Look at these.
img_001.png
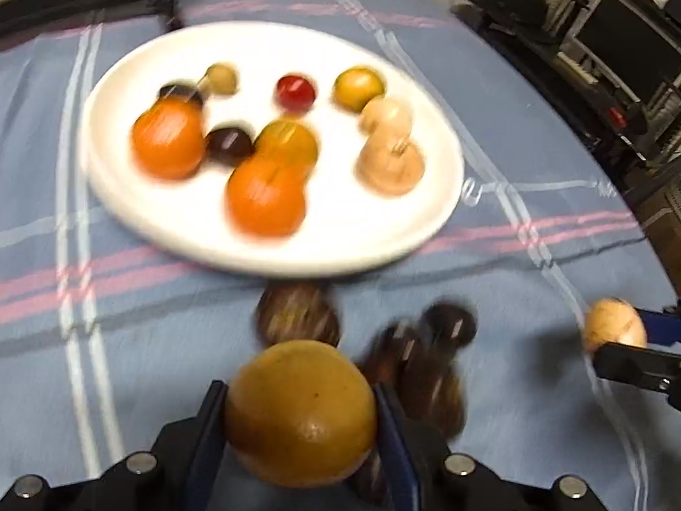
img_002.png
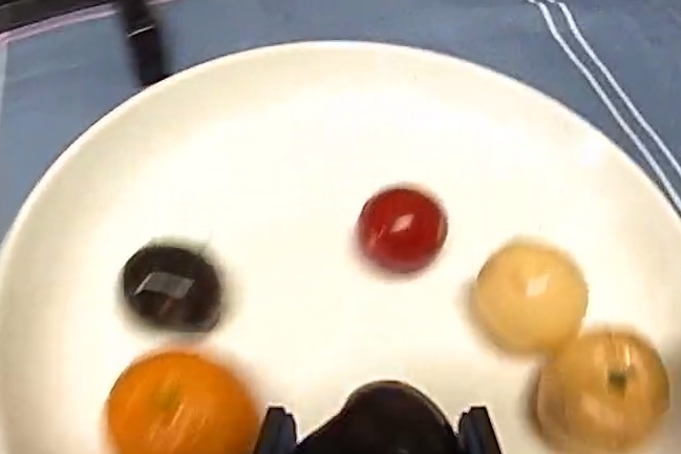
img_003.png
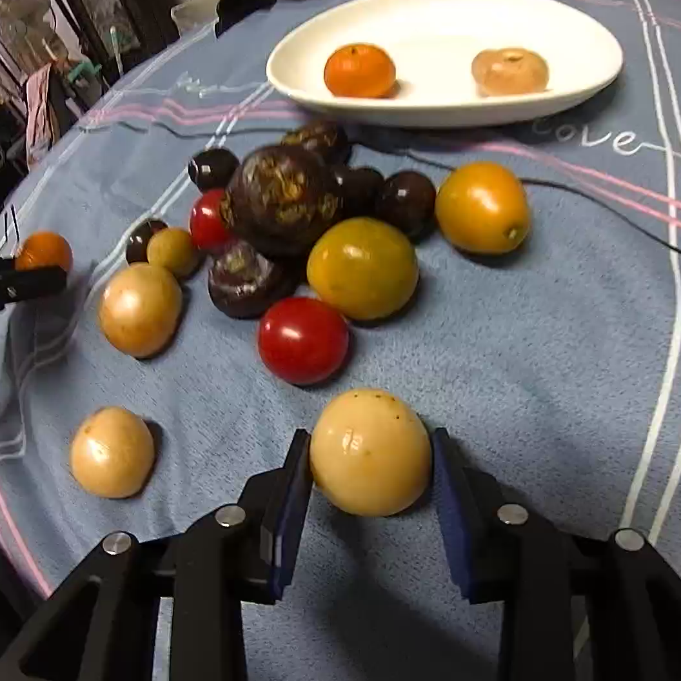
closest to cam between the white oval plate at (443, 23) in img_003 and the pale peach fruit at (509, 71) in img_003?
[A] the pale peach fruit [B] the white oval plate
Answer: A
